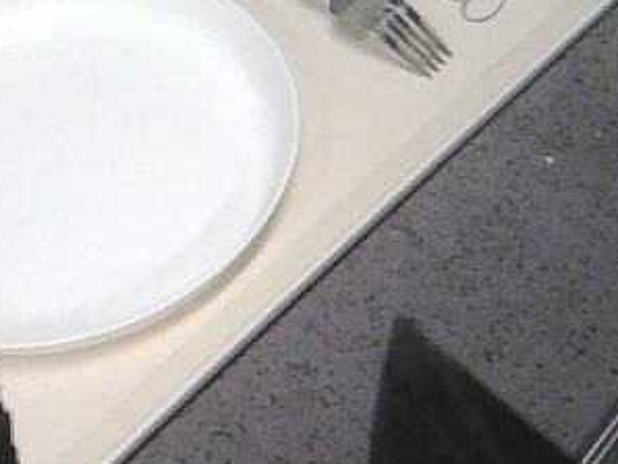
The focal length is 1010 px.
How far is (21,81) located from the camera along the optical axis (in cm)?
39.5

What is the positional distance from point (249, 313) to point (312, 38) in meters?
0.13

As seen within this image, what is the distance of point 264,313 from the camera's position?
32.8cm

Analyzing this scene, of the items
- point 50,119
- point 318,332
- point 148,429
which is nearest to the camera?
point 148,429

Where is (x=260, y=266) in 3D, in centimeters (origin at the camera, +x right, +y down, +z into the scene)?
(-1.7, 1.2, 34.8)

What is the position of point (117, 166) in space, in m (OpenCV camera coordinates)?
(-0.071, -0.024, 0.370)

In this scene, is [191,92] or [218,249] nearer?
[218,249]

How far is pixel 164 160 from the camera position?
1.217ft

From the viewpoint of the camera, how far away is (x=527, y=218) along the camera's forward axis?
14.20 inches

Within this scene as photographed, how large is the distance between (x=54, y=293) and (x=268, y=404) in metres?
0.08

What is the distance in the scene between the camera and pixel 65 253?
34.8cm

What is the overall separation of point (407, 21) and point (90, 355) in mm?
180

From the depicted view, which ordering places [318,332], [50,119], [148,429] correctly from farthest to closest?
[50,119], [318,332], [148,429]

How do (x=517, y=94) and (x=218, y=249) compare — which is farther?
(x=517, y=94)

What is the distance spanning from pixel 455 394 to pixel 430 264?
0.25 m

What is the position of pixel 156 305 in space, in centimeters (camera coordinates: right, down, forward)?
(-5.0, 2.4, 33.0)

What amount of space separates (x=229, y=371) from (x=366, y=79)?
13.5cm

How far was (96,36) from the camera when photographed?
408mm

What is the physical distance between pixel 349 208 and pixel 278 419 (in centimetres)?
8.2

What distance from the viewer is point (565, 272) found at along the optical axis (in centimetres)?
34.8

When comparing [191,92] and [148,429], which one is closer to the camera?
[148,429]

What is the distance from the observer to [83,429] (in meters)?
0.31

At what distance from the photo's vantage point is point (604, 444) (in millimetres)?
322
